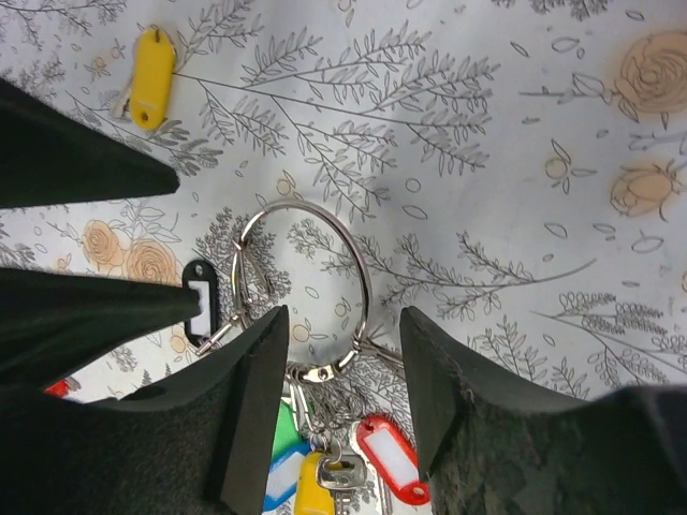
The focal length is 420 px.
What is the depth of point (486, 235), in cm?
17.1
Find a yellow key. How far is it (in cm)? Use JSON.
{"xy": [156, 56], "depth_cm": 20.8}
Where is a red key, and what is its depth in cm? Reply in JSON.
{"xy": [382, 442], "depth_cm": 20.1}
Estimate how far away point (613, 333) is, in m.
0.160
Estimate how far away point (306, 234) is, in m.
0.200
